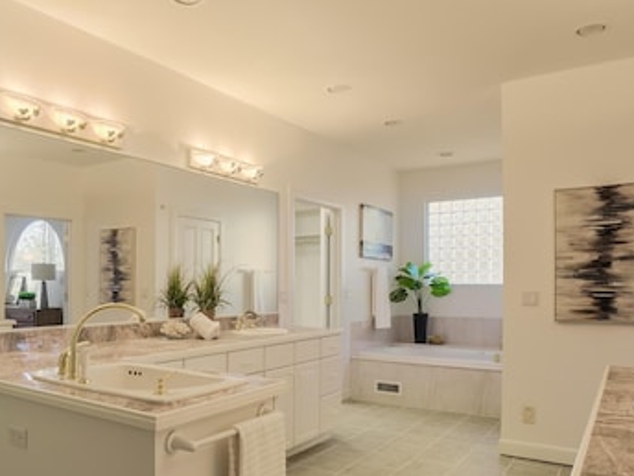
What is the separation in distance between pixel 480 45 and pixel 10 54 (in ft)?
8.49

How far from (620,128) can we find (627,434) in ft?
9.47

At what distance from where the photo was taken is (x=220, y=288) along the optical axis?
3842 millimetres

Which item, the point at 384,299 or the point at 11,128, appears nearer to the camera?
the point at 11,128

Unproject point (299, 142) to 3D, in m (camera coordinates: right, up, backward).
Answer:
(-0.18, 0.84, -4.95)

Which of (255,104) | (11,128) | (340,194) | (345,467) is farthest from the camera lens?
(340,194)

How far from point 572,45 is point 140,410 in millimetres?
3249

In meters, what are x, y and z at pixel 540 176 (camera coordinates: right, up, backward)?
(1.49, 0.40, -3.96)

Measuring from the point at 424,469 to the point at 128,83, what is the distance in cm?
304

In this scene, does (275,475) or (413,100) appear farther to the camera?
(413,100)

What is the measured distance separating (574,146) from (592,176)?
9.0 inches

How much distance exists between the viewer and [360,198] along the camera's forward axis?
5975 millimetres

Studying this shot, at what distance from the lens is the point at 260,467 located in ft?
5.39

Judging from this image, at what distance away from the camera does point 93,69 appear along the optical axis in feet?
9.85

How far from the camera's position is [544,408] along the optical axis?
3822 millimetres

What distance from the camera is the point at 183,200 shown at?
365 cm

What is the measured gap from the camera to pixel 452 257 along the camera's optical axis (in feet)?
22.3

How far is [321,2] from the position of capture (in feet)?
9.23

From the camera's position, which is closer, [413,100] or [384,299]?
[413,100]

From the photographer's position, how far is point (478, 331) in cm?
654

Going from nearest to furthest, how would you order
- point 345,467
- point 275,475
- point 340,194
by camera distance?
point 275,475, point 345,467, point 340,194

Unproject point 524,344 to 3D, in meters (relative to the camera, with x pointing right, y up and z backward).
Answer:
(1.39, -0.74, -3.90)

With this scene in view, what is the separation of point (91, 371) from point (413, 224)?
5344mm
